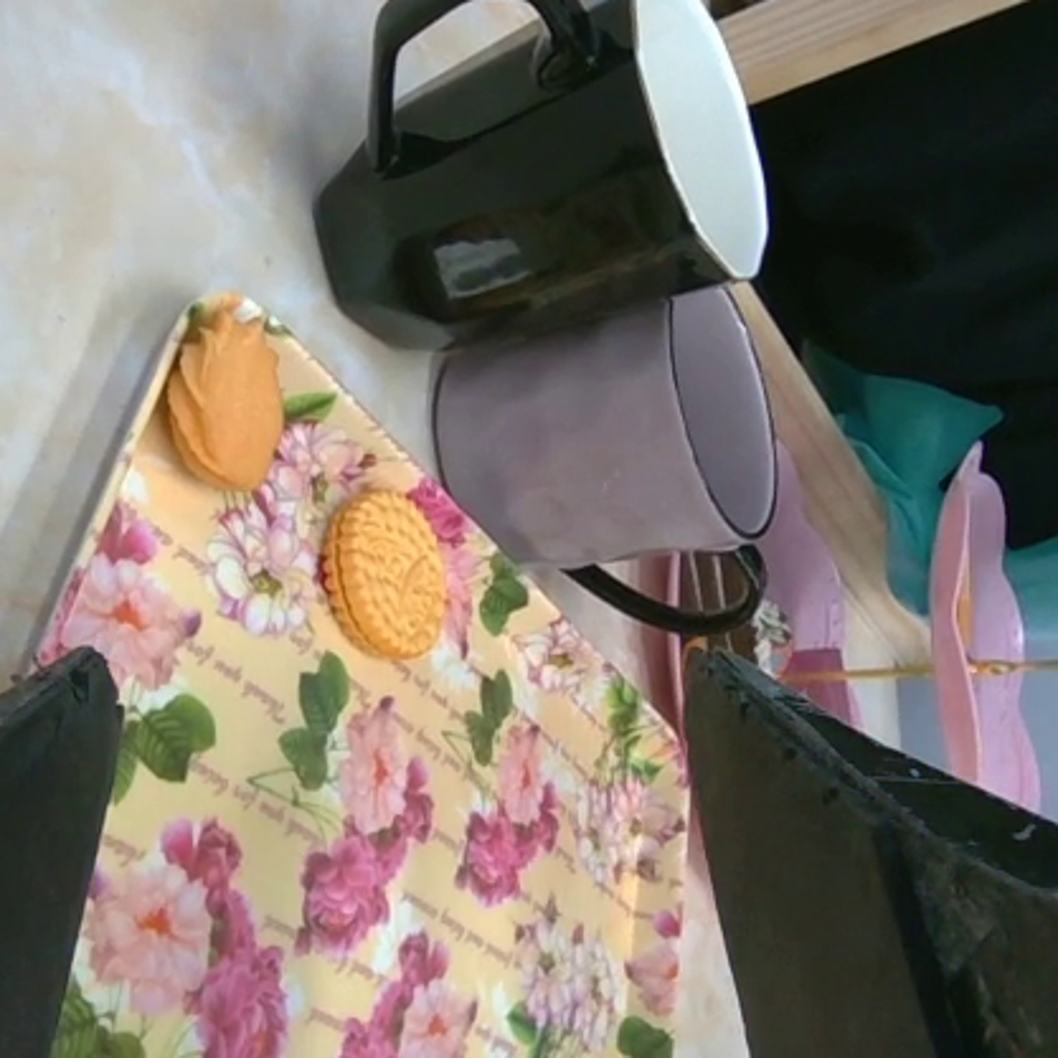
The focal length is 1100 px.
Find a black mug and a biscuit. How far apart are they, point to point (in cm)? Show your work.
Black mug: at (541, 199), depth ≈ 27.5 cm
Biscuit: at (384, 572), depth ≈ 30.4 cm
Difference across the image ≈ 10.3 cm
Depth difference = 30.4 − 27.5 = 2.9 cm
Distance = √(difference across the image² + depth difference²) = √(10.3² + 2.9²) = 10.7 cm
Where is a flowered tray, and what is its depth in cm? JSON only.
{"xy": [376, 955], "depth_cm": 28.8}
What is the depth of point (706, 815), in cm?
13.7
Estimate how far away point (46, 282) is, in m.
0.243
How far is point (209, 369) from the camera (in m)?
0.247
